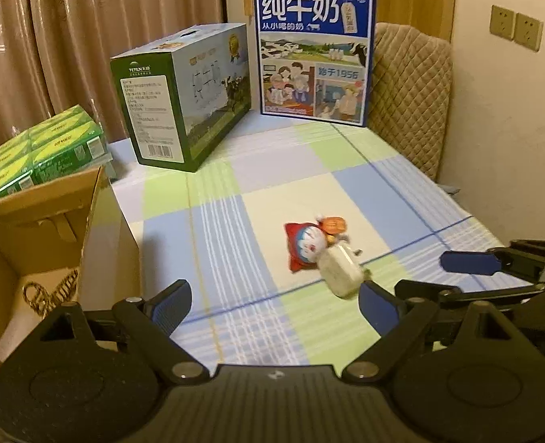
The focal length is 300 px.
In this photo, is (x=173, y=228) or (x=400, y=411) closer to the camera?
(x=400, y=411)

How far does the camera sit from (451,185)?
2.974ft

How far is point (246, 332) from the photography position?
278 mm

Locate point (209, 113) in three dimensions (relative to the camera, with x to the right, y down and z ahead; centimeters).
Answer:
(-10.8, -18.1, 47.6)

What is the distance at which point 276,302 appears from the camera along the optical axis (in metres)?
0.302

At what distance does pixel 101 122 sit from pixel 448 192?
1.461 meters

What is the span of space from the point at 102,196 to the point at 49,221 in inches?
3.95

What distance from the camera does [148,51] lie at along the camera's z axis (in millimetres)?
354

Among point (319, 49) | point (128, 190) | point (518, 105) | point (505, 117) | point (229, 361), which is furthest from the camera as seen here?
point (505, 117)

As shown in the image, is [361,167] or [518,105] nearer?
[361,167]

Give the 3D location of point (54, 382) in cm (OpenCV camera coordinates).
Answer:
(-4.9, 3.6, 4.6)

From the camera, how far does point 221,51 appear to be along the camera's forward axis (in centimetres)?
45.8

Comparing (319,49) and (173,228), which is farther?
(319,49)

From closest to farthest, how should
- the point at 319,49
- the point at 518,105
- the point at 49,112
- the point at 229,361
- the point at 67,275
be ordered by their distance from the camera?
the point at 229,361, the point at 67,275, the point at 319,49, the point at 518,105, the point at 49,112

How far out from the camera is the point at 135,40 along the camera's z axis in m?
1.044

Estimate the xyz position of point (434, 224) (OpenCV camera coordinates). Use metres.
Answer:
(0.222, 0.006, 0.369)

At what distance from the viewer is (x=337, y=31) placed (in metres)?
0.450

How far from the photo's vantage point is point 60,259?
31.4 centimetres

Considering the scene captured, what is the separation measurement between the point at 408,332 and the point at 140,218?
0.399 metres

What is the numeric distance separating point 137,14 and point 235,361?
1.370m

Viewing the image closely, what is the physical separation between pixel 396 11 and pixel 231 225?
0.679 m

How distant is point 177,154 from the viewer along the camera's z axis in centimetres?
45.4

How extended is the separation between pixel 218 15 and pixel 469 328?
1433 mm
